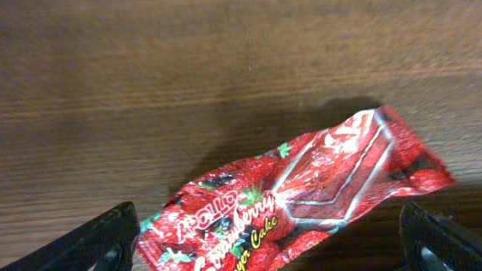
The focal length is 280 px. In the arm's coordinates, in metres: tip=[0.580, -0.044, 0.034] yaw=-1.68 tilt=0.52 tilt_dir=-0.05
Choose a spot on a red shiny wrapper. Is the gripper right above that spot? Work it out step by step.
Red shiny wrapper: at (248, 215)
Spot straight below the gripper: (271, 195)
Gap right in the image ≈ -0.011 m
Gap up in the image ≈ -0.009 m
Image right, in the arm's axes = (cos(yaw), sin(yaw)) = (cos(-1.68), sin(-1.68)) = (-0.109, -0.994)
Image up, in the arm's axes = (-sin(yaw), cos(yaw)) = (0.994, -0.109)
Move = gap right * image right + gap up * image up = -0.011 * (-0.109, -0.994) + (-0.009) * (0.994, -0.109) = (-0.008, 0.012) m
Goal = tip + move = (0.580, -0.044) + (-0.008, 0.012) = (0.572, -0.032) m
Distance to move = sqrt((-0.008)^2 + 0.012^2) = 0.014 m
Lined up (within 0.02 m)? 0.014 < 0.02, so yes
